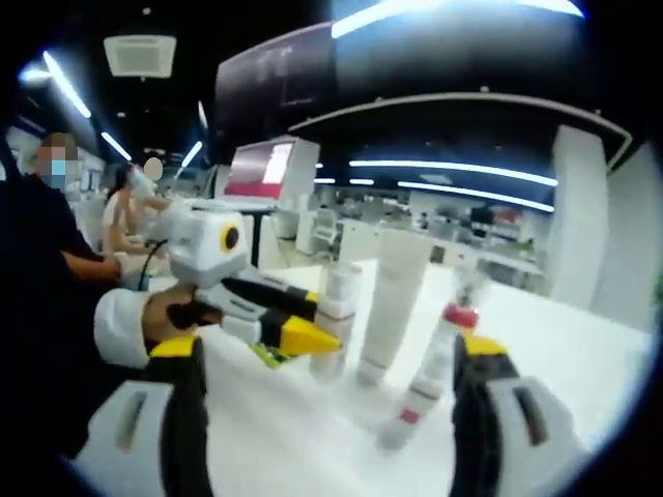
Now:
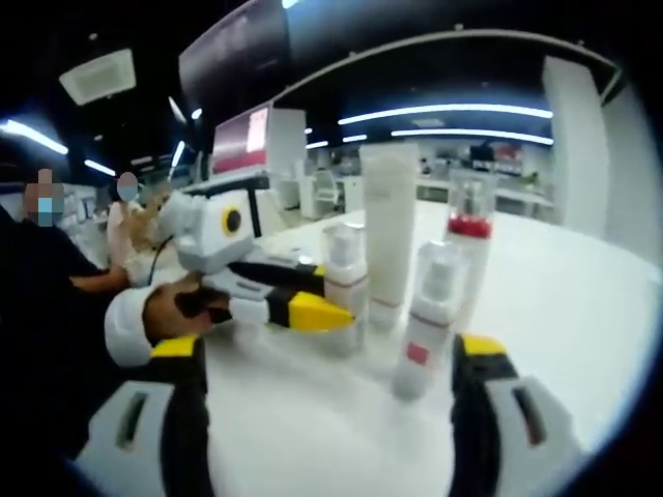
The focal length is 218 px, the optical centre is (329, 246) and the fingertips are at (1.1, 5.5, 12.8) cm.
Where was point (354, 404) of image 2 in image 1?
[340, 442]
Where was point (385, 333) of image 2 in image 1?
[374, 389]
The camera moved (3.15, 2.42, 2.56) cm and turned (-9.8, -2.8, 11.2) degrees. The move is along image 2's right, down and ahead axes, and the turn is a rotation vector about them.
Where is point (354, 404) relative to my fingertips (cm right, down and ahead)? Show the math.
Same point in image 1: (340, 442)
Lens distortion: too large to triangulate
Depth by eye ≈ 14.3 cm
Right of the camera ≈ 2.0 cm
Down from the camera ≈ 13.0 cm
From the fingertips = (right, down, depth) − fingertips = (2.0, 13.0, 14.3) − (1.1, 5.5, 12.8) = (0.9, 7.5, 1.5) cm
Would closing now pinch that exact spot? no
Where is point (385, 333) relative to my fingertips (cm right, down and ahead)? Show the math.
Same point in image 1: (374, 389)
Lens distortion: too large to triangulate
Depth by eye ≈ 22.2 cm
Right of the camera ≈ 6.2 cm
Down from the camera ≈ 9.8 cm
From the fingertips = (right, down, depth) − fingertips = (6.2, 9.8, 22.2) − (1.1, 5.5, 12.8) = (5.1, 4.3, 9.4) cm
Would closing now pinch that exact spot? no
